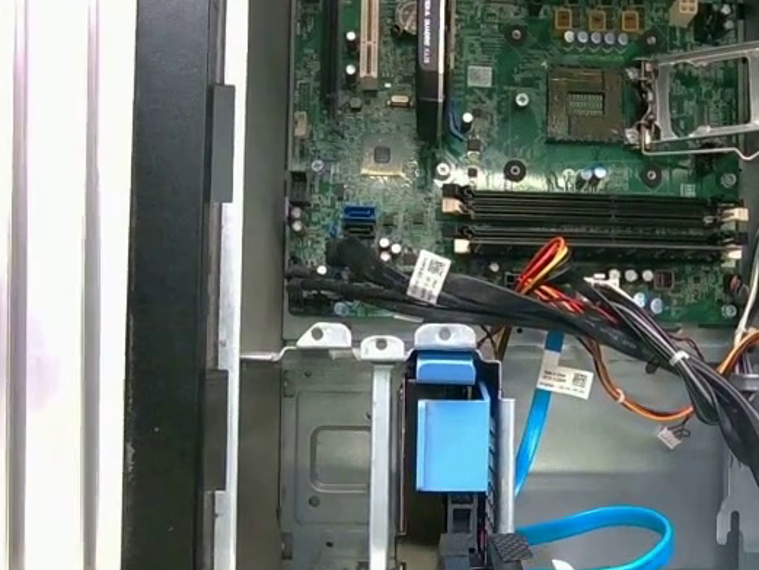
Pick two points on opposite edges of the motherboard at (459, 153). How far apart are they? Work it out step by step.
Real size ~ 24.1 cm
Edges: (290, 153), (736, 153)
Apparent size = 736 - 290 = 446 px
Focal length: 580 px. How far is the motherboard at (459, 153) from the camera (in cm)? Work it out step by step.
Distance from the camera = focal length * real size / apparent size = 580 * 24.1 / 446 = 31.3 cm
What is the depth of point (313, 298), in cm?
29.5
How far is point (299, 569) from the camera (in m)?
0.312
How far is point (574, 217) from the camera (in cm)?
30.3
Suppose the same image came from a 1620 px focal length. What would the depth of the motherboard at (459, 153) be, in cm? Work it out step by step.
Distance from the camera = focal length * real size / apparent size = 1620 * 24.1 / 446 = 87.5 cm
